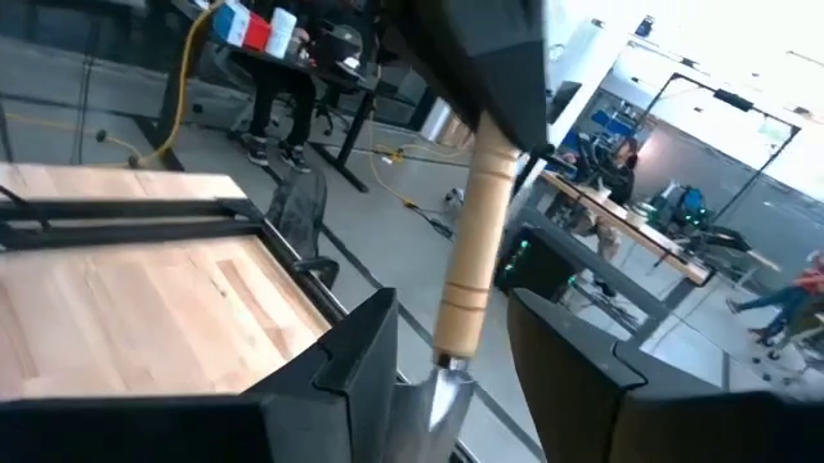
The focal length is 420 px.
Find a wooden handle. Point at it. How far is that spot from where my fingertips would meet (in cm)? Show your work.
Where the fingertips would meet: at (462, 304), depth ≈ 10.9 cm
Wooden handle: at (493, 162), depth ≈ 15.3 cm
Forward = object depth - fingertip depth = 15.3 - 10.9 = 4.4 cm
Right of the fingertips ≈ 1.6 cm
Down from the fingertips ≈ -4.4 cm
Straight-line distance = √(forward² + right² + down²) = √(4.4² + 1.6² + (-4.4)²) = 6.4 cm
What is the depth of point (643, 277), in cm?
290.9
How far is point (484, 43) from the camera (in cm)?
13.6
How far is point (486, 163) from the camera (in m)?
0.154
